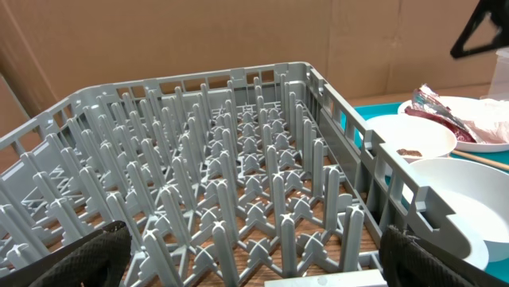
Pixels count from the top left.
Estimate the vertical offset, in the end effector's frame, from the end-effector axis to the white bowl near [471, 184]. Down: 3.9 inches
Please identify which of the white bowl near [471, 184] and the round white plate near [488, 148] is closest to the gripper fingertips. The white bowl
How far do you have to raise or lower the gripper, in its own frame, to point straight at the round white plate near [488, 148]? Down: 3.8 inches
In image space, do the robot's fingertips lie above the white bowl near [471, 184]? No
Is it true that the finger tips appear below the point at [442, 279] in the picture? No
